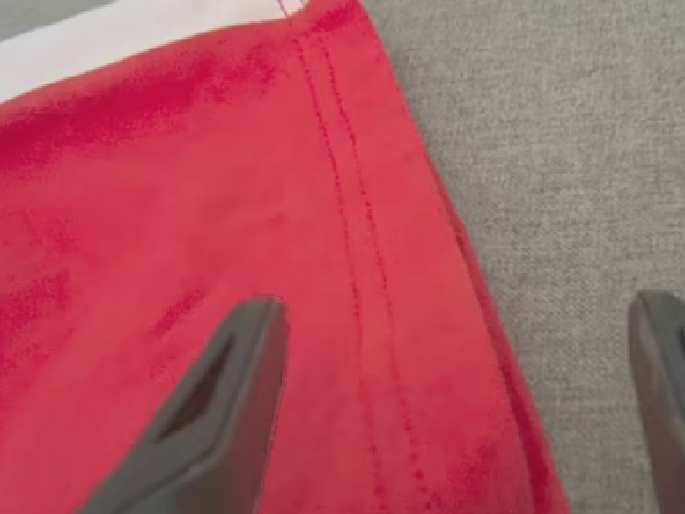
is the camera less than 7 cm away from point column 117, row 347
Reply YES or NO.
NO
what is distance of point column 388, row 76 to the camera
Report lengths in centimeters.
18.1 cm
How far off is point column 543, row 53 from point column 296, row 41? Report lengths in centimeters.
6.0 cm
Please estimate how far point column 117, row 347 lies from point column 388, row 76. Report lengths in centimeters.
7.6 cm
